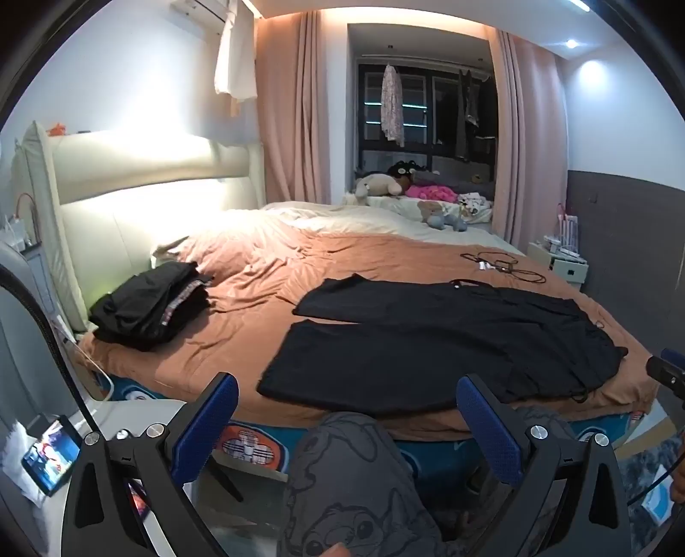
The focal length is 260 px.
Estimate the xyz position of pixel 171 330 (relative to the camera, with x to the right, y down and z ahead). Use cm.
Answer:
(-38.1, 7.6, 48.6)

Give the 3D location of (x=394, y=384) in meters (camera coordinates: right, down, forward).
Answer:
(0.080, 0.142, 0.402)

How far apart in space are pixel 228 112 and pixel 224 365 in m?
1.744

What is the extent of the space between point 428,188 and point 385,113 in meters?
0.757

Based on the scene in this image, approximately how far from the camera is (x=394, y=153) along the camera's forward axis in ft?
8.013

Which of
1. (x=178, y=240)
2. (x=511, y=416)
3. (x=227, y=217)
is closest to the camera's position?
(x=511, y=416)

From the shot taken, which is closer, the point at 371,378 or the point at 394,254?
the point at 371,378

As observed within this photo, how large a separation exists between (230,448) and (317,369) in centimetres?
26.8

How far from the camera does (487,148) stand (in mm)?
2238

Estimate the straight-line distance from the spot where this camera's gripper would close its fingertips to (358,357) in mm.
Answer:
351

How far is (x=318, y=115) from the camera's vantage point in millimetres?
1579

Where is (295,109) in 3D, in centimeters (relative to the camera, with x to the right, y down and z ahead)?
(-36.0, -137.7, 155.6)

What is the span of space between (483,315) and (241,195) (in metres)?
1.615

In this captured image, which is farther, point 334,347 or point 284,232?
point 284,232

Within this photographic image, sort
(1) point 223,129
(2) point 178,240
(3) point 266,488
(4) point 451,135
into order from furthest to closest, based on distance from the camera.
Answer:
(4) point 451,135 > (1) point 223,129 > (2) point 178,240 > (3) point 266,488

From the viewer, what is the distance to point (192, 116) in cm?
102.4

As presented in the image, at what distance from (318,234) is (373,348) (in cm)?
90.9

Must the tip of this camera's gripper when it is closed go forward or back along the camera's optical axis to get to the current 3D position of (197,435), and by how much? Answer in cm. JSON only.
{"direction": "back", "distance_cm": 6.1}

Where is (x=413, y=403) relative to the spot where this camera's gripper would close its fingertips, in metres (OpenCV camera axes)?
(0.103, 0.125, 0.229)

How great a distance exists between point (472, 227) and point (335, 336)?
167.0cm

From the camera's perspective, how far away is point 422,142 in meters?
2.349

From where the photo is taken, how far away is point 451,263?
0.967 metres

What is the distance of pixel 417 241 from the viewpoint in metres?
1.268

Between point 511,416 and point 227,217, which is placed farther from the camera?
point 227,217

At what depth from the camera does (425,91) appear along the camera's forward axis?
2.078 metres

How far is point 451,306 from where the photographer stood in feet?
2.180

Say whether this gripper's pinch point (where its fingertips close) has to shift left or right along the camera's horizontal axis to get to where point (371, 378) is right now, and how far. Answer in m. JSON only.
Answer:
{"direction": "right", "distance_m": 0.045}
